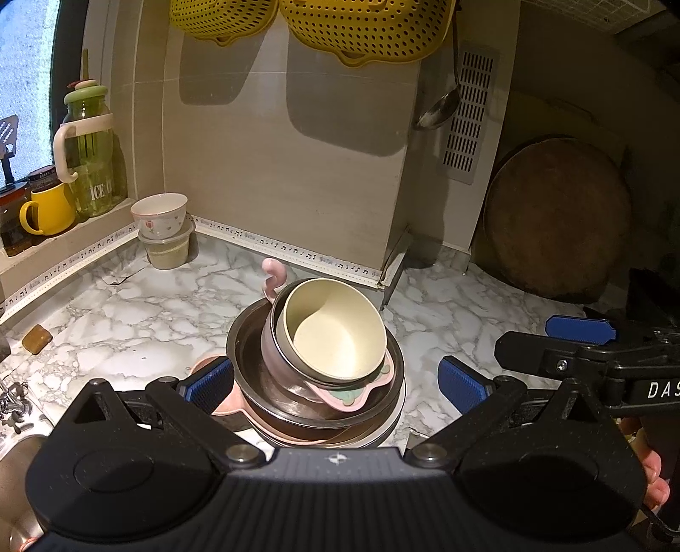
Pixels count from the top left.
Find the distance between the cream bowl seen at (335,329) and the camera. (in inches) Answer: 14.5 inches
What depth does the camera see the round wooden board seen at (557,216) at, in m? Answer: 0.554 metres
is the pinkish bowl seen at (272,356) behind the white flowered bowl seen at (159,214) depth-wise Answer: No
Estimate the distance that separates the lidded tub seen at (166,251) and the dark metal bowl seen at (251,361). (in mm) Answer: 364 millimetres
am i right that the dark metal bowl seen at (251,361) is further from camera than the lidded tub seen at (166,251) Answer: No
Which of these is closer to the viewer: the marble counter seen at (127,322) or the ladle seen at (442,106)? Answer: The ladle
